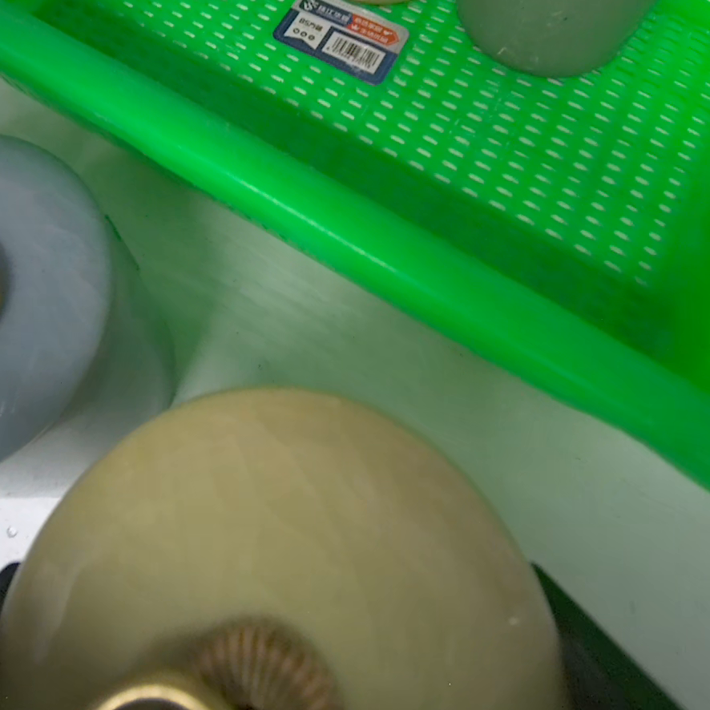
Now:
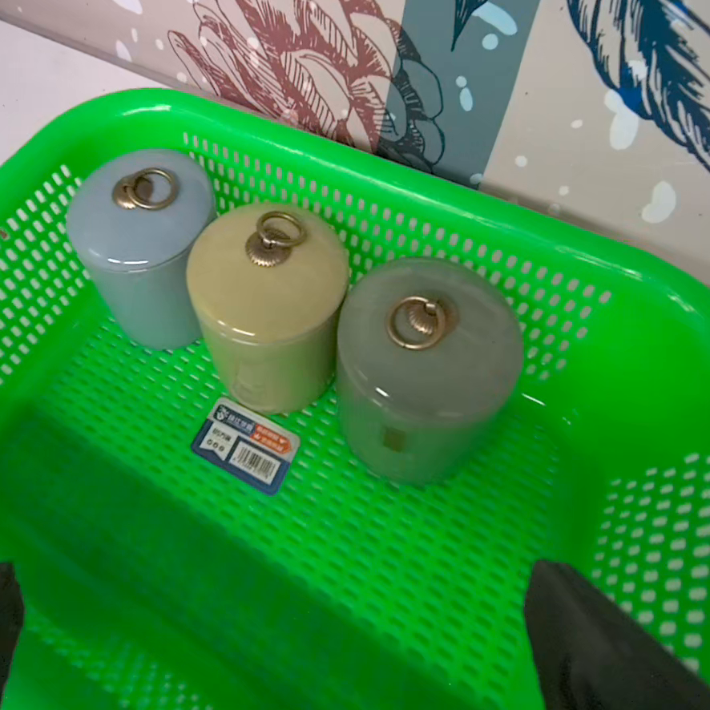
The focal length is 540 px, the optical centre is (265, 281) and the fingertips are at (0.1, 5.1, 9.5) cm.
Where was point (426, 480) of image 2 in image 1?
[568, 71]
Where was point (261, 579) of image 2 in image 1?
[365, 163]
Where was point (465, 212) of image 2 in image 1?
out of view
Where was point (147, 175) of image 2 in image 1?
out of view
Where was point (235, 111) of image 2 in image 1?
out of view
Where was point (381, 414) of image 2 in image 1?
out of view
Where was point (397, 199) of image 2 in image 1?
out of view
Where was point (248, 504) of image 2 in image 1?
[346, 91]
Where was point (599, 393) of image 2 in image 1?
out of view
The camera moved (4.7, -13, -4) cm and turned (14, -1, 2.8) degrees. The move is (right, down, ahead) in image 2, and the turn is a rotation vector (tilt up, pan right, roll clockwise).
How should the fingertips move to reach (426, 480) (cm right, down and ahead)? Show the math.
Match in image 1: (568, 71)
Lens distortion: small, but non-square pixels can throw off triangulation
Depth by eye ≈ 27.6 cm
Right of the camera ≈ 8.2 cm
Down from the camera ≈ 9.5 cm
Offset = (right, down, depth) - fingertips = (8.2, 9.5, 27.6) - (0.1, 5.1, 9.5) = (8.1, 4.4, 18.1) cm
If I closed now, would that point be between the fingertips? no
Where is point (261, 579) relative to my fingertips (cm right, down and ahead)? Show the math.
Match in image 1: (365, 163)
Lens distortion: small, but non-square pixels can throw off triangulation
Depth by eye ≈ 26.9 cm
Right of the camera ≈ -0.2 cm
Down from the camera ≈ 13.9 cm
Offset = (right, down, depth) - fingertips = (-0.2, 13.9, 26.9) - (0.1, 5.1, 9.5) = (-0.3, 8.8, 17.4) cm
If I closed now, would that point be between the fingertips? no
